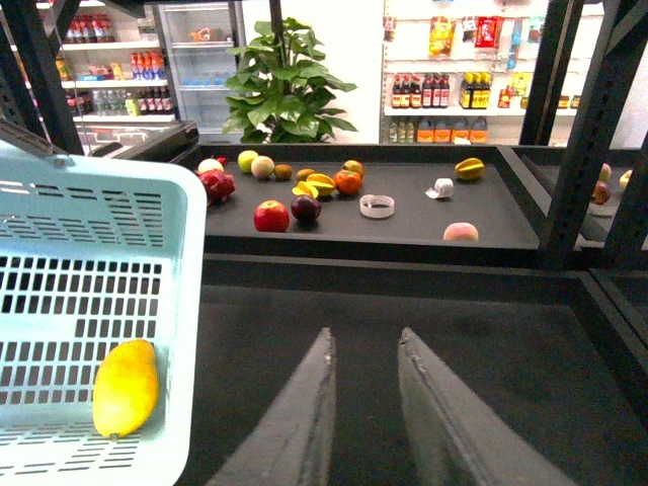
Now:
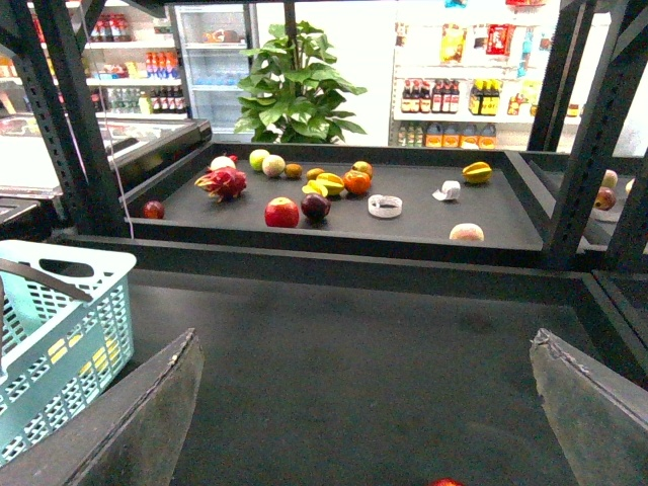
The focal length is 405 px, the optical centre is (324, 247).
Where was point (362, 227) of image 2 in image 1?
[355, 228]
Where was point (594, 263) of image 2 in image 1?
[592, 261]
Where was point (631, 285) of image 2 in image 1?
[630, 283]
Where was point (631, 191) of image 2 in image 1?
[628, 186]
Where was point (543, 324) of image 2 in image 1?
[542, 327]
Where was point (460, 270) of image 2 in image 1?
[455, 273]
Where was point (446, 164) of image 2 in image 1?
[437, 161]
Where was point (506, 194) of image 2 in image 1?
[500, 191]
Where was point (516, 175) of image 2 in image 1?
[509, 171]
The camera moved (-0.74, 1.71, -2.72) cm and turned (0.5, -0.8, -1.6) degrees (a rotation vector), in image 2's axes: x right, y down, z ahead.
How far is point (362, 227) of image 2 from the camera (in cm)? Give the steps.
In image 1: (355, 228)
Lens distortion: small
Without the rotation = (355, 228) rotated by (-0.5, 0.8, 1.6) degrees = (361, 232)
Parallax in y = 232 - 227 = 5 px, too small to triangulate
Depth by eye: about 111.0 cm
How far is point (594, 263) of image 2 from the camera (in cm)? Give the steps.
In image 1: (592, 261)
Lens distortion: small
Without the rotation = (592, 261) rotated by (-0.5, 0.8, 1.6) degrees = (600, 272)
Parallax in y = 272 - 263 = 9 px, too small to triangulate
Depth by eye: about 83.5 cm
